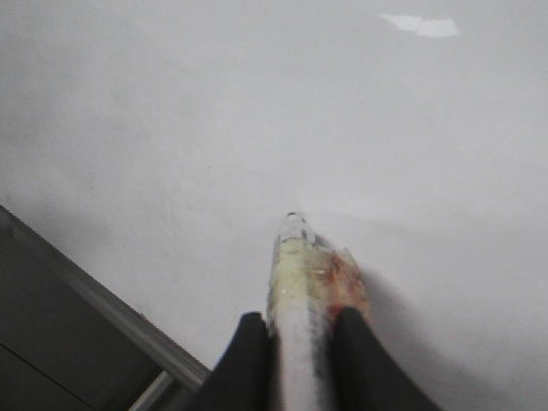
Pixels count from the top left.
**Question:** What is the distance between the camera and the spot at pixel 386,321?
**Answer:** 0.187 m.

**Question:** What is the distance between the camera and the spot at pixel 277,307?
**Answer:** 0.112 m.

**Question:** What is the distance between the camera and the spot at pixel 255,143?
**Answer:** 0.219 m.

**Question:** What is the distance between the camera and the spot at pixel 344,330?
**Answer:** 0.101 m.

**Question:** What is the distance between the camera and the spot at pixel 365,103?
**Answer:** 0.176 m.

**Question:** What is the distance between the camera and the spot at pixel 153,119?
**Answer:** 0.270 m.

